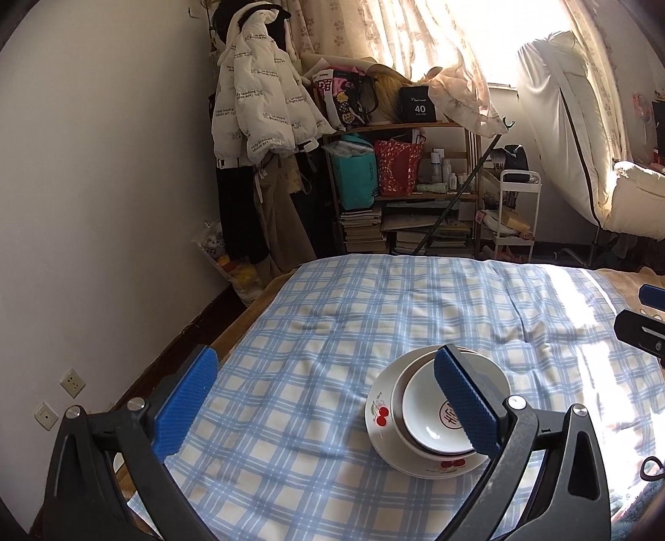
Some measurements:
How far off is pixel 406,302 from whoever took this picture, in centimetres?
Approx. 49.3 centimetres.
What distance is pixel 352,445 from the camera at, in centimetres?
Approx. 27.2 centimetres.
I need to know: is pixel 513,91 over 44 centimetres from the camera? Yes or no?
Yes.
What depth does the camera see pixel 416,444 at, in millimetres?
Approx. 207 millimetres.
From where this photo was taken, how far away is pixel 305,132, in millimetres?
Approx. 926 millimetres.
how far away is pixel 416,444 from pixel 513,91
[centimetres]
Approx. 152.3 centimetres.
